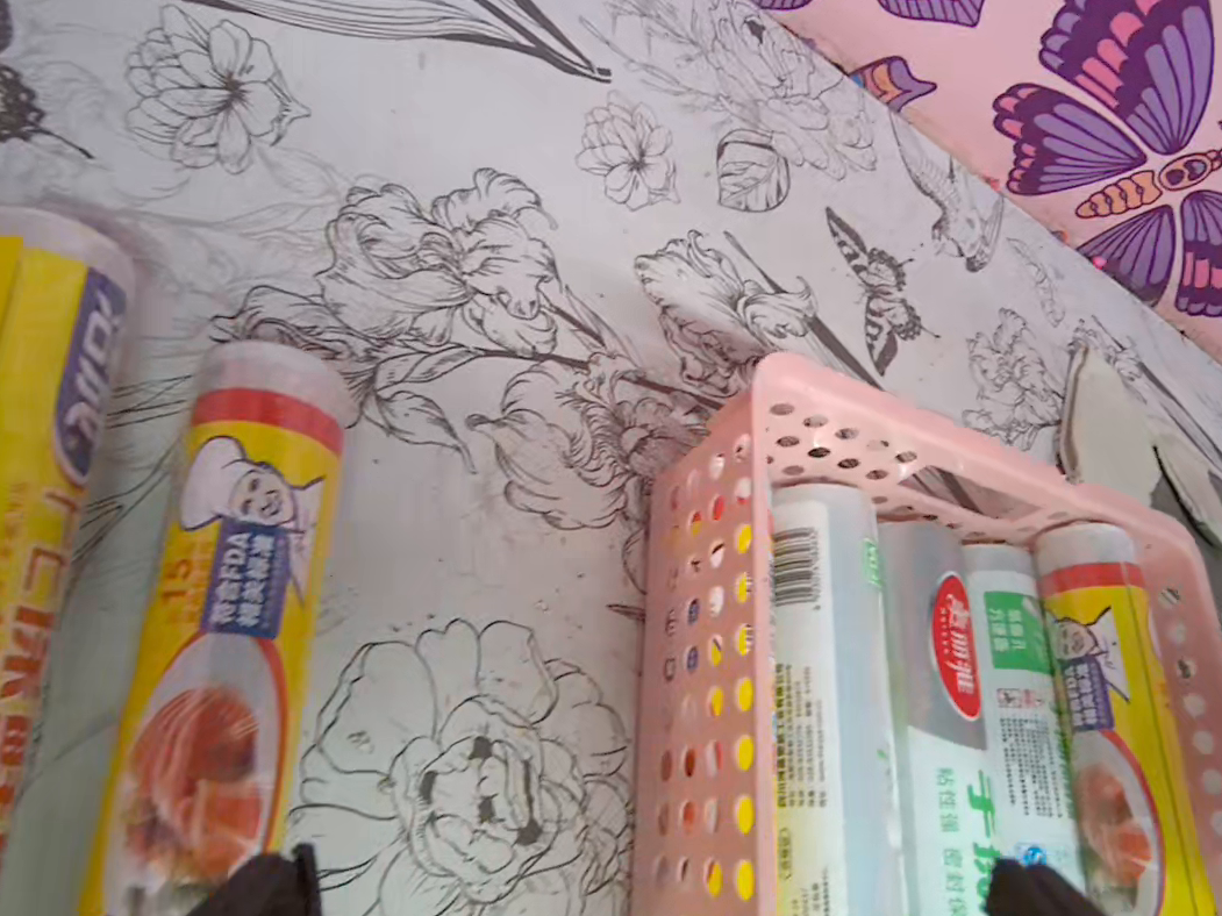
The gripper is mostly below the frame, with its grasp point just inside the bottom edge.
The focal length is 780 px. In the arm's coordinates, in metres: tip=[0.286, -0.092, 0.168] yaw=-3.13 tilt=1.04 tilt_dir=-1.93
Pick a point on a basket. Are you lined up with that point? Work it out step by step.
Basket: at (805, 423)
Spot straight below the gripper: (362, 890)
Error right in the picture ≈ 0.115 m
Error up in the picture ≈ 0.139 m
Picture right, in the arm's axes = (cos(yaw), sin(yaw)) = (cos(-3.13), sin(-3.13)) = (-1.000, -0.012)
Picture up, in the arm's axes = (-sin(yaw), cos(yaw)) = (0.012, -1.000)
Move = error right × picture right + error up × picture up = 0.115 × (-1.000, -0.012) + 0.139 × (0.012, -1.000) = (-0.113, -0.140) m
Goal = tip + move = (0.286, -0.092) + (-0.113, -0.140) = (0.173, -0.232) m
Distance to move = √((-0.113)² + (-0.140)²) = 0.180 m
Lined up (within 0.02 m)? 0.180 ≥ 0.02, so no
